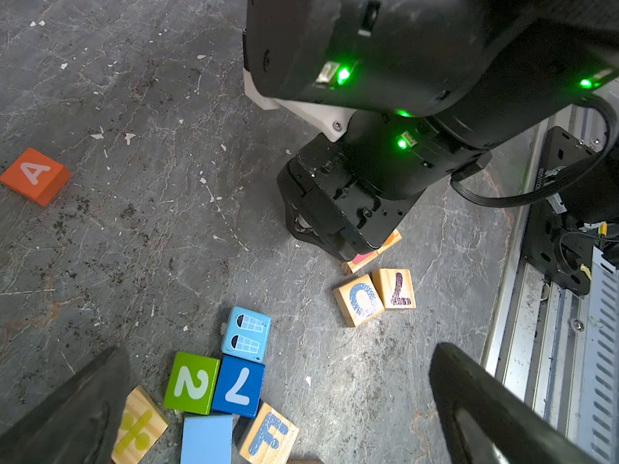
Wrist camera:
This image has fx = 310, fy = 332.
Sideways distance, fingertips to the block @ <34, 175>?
Probably 17.8 cm left.
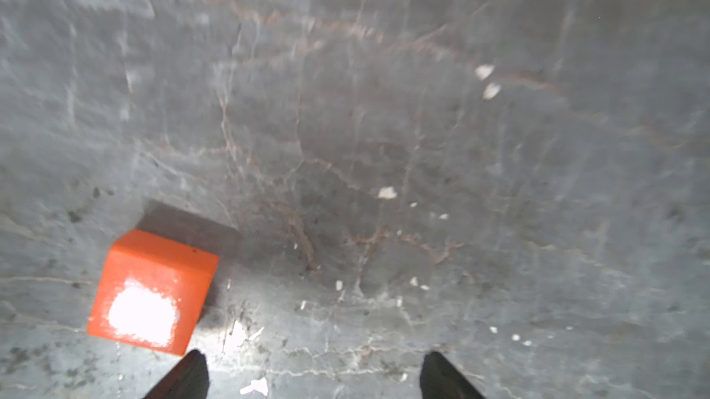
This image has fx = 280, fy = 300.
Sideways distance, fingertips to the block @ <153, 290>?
Probably 5.0 cm left.
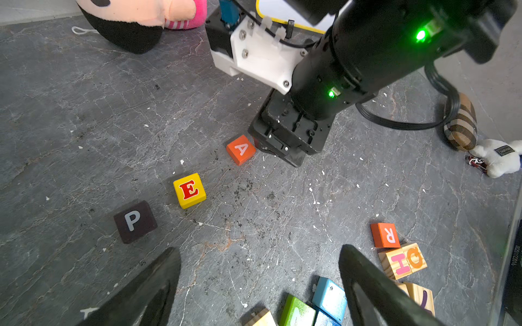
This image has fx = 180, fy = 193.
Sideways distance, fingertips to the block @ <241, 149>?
Probably 2.7 cm left.
